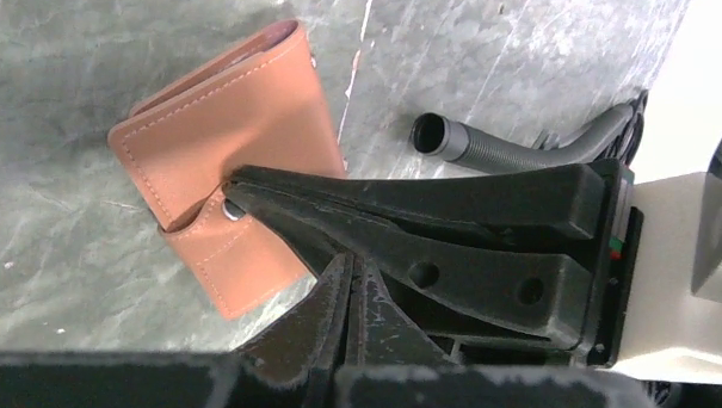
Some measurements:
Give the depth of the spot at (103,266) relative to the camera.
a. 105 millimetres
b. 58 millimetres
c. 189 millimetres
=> c
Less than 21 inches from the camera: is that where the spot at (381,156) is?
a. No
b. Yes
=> b
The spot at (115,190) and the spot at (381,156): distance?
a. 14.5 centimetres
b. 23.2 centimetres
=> a
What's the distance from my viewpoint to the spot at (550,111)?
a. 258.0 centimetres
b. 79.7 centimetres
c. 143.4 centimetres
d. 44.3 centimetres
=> d
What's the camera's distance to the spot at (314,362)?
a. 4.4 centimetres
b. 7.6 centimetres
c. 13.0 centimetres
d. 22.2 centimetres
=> b
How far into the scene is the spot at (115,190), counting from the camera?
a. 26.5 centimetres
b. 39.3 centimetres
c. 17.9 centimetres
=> c
